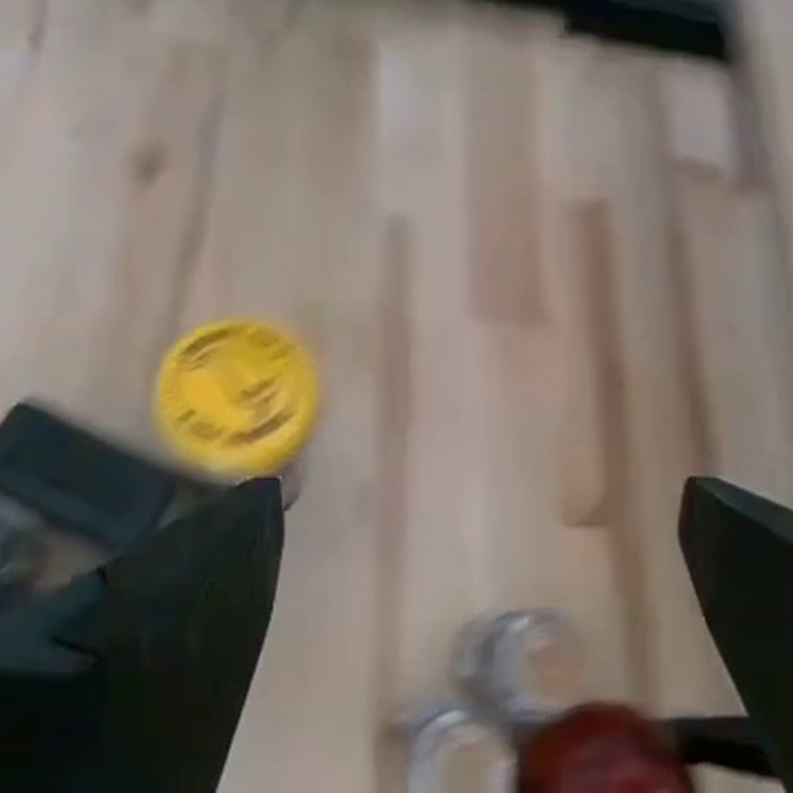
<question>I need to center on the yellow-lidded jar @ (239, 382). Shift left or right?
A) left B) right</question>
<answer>A</answer>
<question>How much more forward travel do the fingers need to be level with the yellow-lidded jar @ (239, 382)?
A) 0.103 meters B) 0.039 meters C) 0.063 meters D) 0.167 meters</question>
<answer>A</answer>
